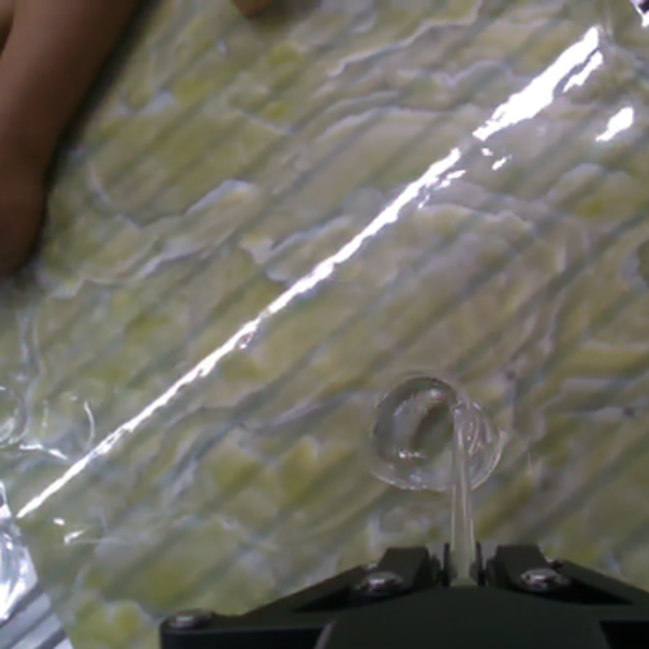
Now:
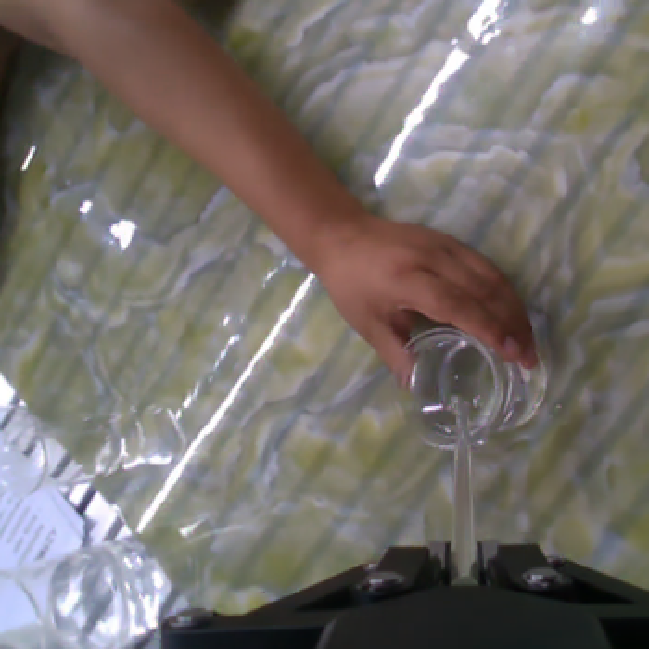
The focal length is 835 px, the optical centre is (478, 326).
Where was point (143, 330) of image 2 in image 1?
[91, 307]
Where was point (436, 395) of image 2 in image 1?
[390, 439]
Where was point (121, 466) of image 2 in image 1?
[18, 445]
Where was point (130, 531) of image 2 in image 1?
[9, 513]
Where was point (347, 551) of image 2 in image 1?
[244, 582]
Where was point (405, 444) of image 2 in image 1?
[338, 481]
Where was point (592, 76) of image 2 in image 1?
[612, 171]
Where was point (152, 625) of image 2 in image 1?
[0, 616]
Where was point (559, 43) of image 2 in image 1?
[587, 134]
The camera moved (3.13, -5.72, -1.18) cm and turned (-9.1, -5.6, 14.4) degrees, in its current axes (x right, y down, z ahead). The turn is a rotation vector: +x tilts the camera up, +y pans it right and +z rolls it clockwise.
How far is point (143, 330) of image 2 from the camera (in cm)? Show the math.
In image 1: (91, 307)
Lens distortion: small
With the camera's turn undone = (91, 307) rotated by (9.1, 5.6, -14.4) degrees = (174, 262)
Shift in y = 262 - 330 = -68 px
Pixels from centre = 262 - 326 = -64 px
Depth = (focal length * move down - pixels from centre * move ahead) / shift = (835 * (-5.72) - (-64) * (-1.18)) / (-68) = (-4776.2 - 75.52) / (-68) = -4851.72 / (-68) = 71.3 cm
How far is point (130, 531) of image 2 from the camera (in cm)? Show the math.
In image 1: (9, 513)
Lens distortion: small
With the camera's turn undone = (9, 513) rotated by (9.1, 5.6, -14.4) degrees = (163, 465)
Shift in y = 465 - 531 = -66 px
Pixels from centre = 465 - 326 = 139 px
Depth = (focal length * move down - pixels from centre * move ahead) / shift = (835 * (-5.72) - 139 * (-1.18)) / (-66) = (-4776.2 - (-164.02)) / (-66) = -4612.18 / (-66) = 69.9 cm
